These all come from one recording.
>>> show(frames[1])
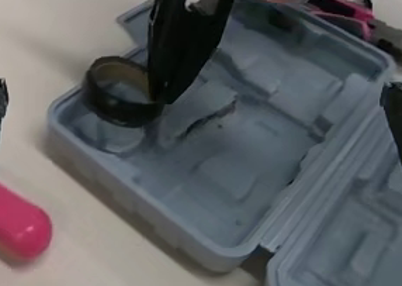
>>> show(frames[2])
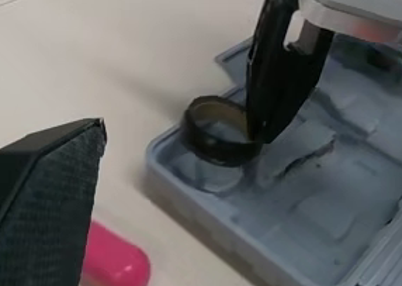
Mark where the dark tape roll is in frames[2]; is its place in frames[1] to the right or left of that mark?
Left.
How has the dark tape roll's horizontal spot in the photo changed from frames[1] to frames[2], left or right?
Right.
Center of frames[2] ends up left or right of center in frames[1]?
Left.
